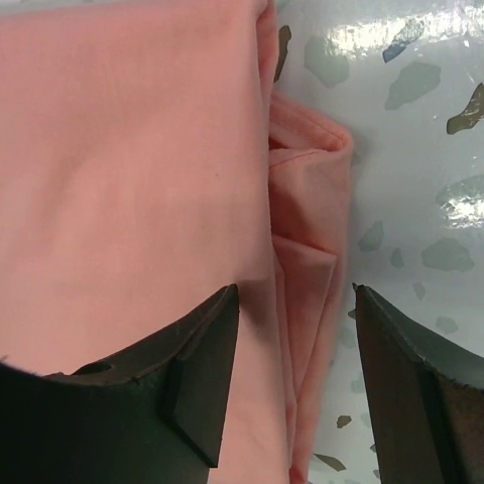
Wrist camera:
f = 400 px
Measure how far the pink cloth at x=133, y=191 is from the gripper's fingertips. [inches]
That's about 2.8 inches.
